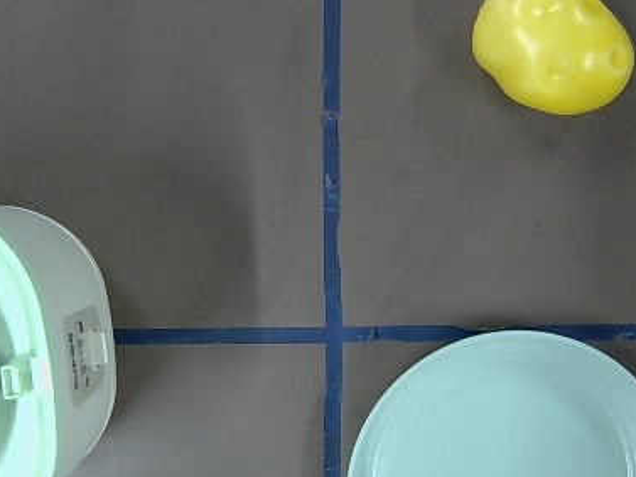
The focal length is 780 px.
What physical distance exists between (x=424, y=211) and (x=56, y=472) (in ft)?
0.858

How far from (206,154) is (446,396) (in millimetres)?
208

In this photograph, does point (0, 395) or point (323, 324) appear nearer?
point (0, 395)

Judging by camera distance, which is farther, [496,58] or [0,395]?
[496,58]

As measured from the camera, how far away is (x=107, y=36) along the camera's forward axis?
47.5 centimetres

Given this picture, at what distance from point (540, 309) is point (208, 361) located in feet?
0.685

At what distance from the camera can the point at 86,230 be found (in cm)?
47.6

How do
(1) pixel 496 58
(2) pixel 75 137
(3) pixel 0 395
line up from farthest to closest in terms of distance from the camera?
(2) pixel 75 137, (1) pixel 496 58, (3) pixel 0 395

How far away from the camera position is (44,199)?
477mm

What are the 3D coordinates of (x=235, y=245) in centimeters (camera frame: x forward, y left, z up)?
(47.9, 5.1, -0.4)

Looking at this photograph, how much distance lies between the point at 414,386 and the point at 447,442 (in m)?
0.044

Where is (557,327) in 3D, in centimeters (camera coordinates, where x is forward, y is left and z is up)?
(48.3, -14.9, -5.6)

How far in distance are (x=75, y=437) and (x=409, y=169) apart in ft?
0.816

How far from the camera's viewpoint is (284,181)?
479 millimetres

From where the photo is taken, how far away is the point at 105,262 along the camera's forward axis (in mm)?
478

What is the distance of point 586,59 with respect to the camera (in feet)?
1.421

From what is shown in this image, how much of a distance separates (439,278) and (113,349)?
0.201m

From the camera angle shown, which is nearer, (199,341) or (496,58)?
(496,58)

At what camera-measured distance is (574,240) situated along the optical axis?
48.2 centimetres

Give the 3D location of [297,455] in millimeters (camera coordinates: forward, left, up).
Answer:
(483, 13, -137)

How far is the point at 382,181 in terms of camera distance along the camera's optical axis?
480 millimetres

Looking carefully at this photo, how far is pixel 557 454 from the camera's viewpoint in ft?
1.568

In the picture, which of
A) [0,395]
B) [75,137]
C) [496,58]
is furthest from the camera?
[75,137]
